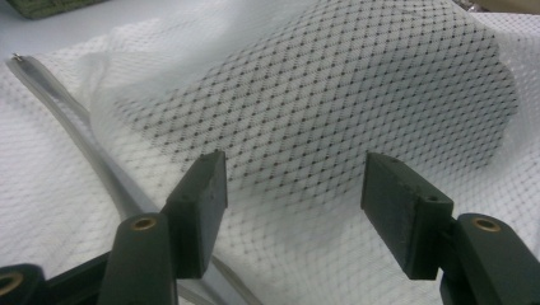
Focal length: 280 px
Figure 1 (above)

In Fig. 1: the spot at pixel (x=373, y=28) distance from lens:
12.9 centimetres
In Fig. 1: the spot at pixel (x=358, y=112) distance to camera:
13.2 centimetres
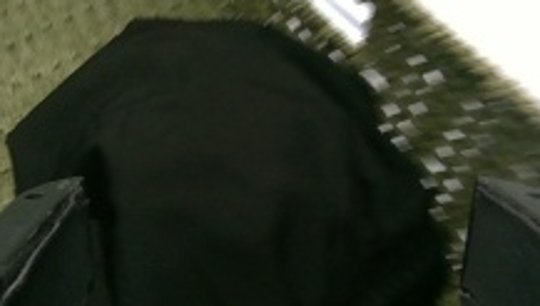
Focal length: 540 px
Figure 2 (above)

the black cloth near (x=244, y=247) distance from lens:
17.7 centimetres
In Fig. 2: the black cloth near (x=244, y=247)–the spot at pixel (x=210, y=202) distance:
1.9 centimetres
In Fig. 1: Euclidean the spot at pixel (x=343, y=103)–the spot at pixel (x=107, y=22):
26.3 centimetres
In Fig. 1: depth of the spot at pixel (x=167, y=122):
12.6 centimetres
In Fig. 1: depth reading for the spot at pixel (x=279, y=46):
12.8 centimetres
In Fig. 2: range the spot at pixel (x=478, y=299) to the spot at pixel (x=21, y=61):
29.7 centimetres
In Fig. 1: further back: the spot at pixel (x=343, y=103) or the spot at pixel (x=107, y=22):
the spot at pixel (x=107, y=22)
